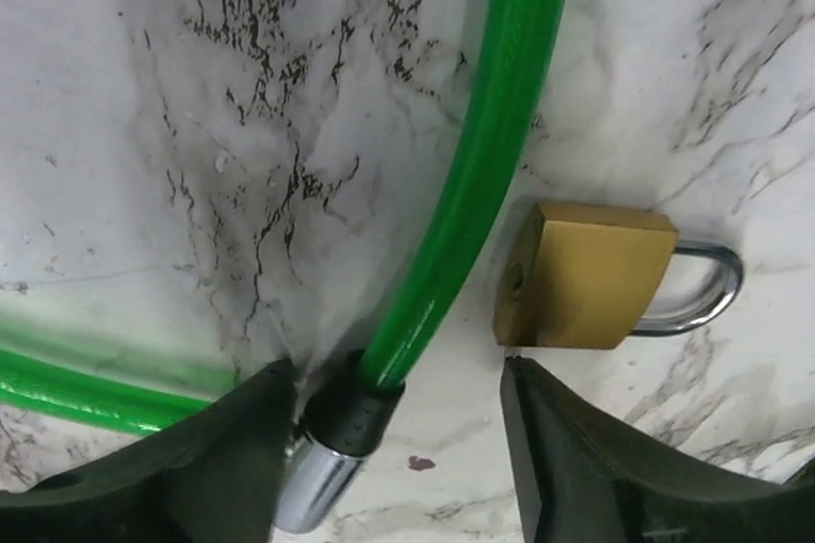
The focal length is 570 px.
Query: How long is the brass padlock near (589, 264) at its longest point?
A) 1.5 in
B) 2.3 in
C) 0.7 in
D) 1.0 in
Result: B)
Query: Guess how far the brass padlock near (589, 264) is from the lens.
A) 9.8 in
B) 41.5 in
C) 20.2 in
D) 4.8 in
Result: D)
